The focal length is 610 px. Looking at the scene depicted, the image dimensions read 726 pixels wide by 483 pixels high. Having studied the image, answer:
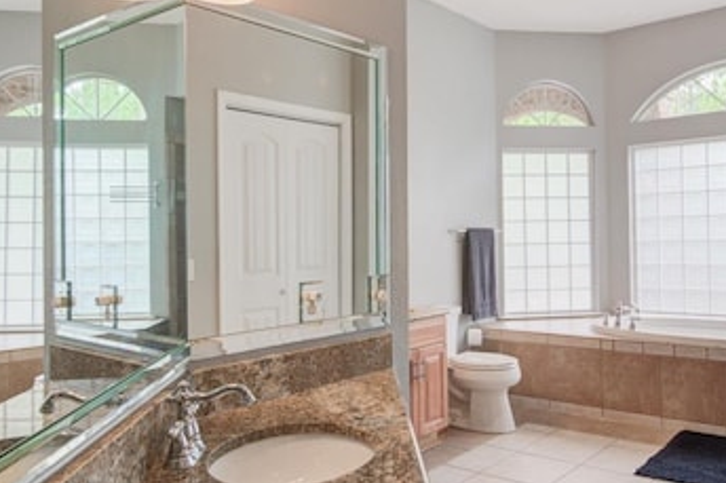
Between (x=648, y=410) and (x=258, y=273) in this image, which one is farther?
(x=648, y=410)

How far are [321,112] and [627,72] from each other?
12.3 feet

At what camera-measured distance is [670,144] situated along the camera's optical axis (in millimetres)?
4612

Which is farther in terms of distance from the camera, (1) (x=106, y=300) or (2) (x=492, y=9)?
(2) (x=492, y=9)

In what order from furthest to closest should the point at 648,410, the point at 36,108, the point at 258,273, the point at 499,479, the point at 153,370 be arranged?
the point at 648,410 → the point at 499,479 → the point at 258,273 → the point at 153,370 → the point at 36,108

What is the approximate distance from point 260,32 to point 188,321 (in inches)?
33.6

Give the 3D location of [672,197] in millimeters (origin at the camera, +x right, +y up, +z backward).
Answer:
(2525, 361, -4654)

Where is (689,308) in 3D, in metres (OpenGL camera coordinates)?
(2.61, -0.54, -4.56)

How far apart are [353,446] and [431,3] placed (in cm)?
376

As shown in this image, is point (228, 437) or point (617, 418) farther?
point (617, 418)

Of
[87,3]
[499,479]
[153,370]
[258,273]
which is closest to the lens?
[87,3]

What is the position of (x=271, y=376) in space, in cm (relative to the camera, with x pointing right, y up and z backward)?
(-24, -37, -180)

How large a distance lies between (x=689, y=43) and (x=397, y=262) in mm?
3708

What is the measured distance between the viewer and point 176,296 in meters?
1.66

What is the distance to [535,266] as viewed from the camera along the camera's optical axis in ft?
16.4

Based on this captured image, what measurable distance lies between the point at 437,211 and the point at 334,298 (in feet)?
8.17

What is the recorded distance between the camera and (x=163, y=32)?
1.64m

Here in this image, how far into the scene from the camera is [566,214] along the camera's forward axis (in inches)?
197

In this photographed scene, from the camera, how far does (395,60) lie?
7.34ft

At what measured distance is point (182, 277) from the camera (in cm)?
169

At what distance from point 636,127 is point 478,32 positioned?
1.52 m

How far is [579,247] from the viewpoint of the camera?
4.98 meters

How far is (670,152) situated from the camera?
183 inches
